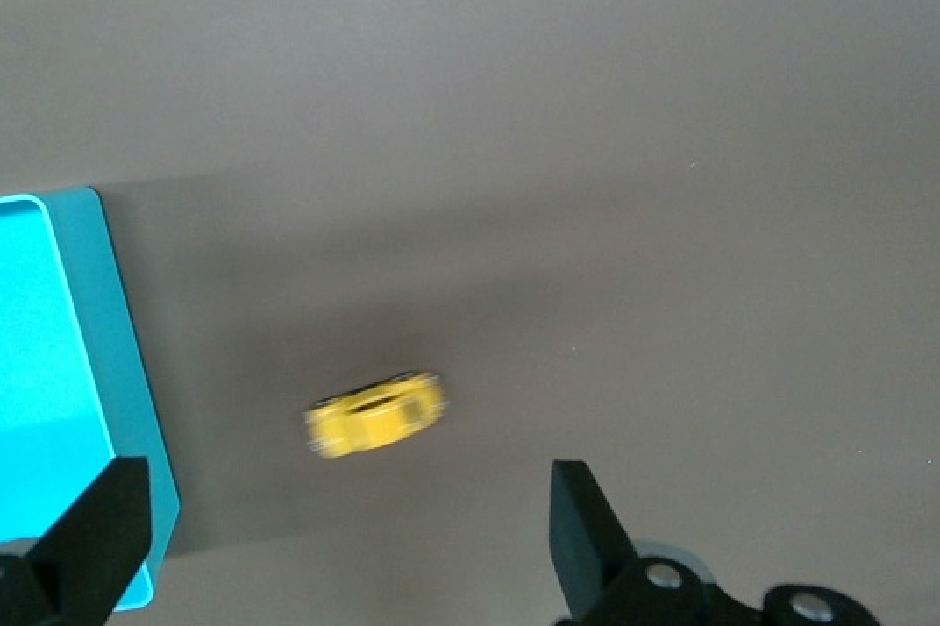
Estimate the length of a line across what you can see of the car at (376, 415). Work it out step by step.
Real size ≈ 5.1 cm
Edges: (367, 385), (386, 445)
Apparent size = √((386 - 367)² + (445 - 385)²) = 63 px
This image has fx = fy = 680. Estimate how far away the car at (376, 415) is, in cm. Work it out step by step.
Depth = focal length × real size / apparent size = 680 × 5.1 / 63 = 55.0 cm
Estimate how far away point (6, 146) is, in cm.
54.3
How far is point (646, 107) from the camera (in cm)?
54.3
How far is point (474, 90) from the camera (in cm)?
53.9
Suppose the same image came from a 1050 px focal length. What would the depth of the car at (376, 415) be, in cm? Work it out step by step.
Depth = focal length × real size / apparent size = 1050 × 5.1 / 63 = 85.0 cm
